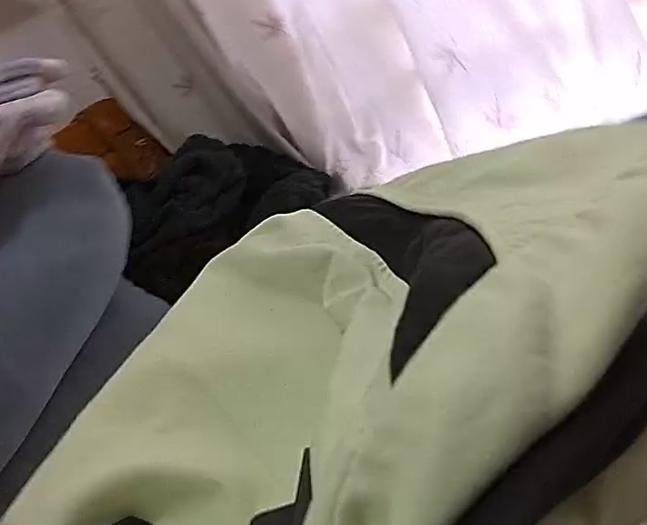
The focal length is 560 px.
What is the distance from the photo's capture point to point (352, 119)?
112.3cm

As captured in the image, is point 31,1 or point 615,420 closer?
point 615,420

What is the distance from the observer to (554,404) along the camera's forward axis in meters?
0.073

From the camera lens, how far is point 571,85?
2.783ft

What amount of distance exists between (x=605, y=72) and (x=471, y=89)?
9.60 inches

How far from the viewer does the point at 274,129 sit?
3.895 feet

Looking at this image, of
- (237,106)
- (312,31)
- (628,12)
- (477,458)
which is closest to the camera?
(477,458)

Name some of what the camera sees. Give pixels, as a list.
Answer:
- garment (258,382)

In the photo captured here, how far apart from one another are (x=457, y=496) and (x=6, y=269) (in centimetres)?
65.9

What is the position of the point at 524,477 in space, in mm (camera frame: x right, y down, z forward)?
(29, 30, 72)

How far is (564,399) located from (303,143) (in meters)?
1.152

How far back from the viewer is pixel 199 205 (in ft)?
3.557

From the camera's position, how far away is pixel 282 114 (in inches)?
45.48

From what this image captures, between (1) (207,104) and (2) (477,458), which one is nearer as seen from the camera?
(2) (477,458)

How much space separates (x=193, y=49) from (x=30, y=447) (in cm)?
89.7

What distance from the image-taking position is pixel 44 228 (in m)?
0.636

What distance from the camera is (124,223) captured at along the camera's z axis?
0.755 metres

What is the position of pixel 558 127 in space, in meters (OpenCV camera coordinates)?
(0.409, -0.246, 0.903)
